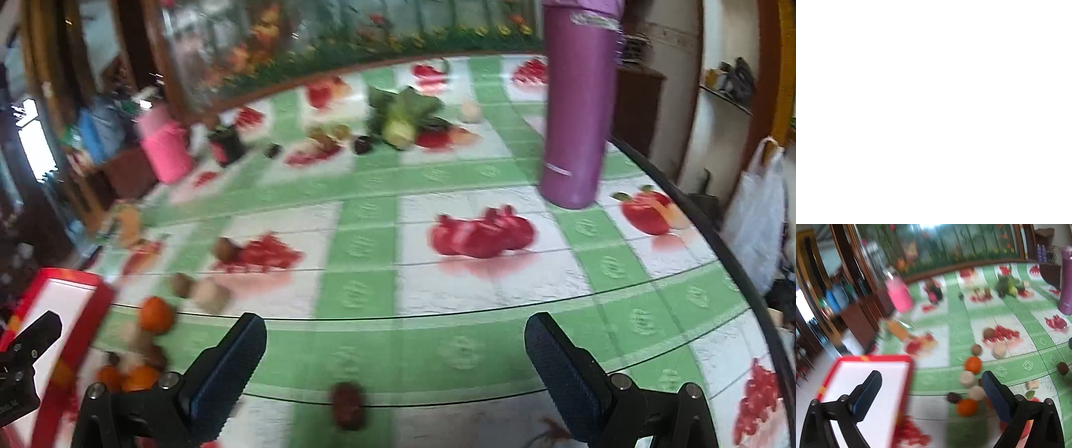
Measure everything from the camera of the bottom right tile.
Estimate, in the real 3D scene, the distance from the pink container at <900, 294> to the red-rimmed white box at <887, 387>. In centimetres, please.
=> approx. 34.9 cm
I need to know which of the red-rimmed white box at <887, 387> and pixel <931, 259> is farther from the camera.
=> pixel <931, 259>
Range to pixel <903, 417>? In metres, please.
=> approx. 0.172 m
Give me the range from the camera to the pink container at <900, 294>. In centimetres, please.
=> approx. 44.8 cm
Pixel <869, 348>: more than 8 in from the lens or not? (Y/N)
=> Y
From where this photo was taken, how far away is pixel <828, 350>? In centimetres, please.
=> approx. 226.6 cm
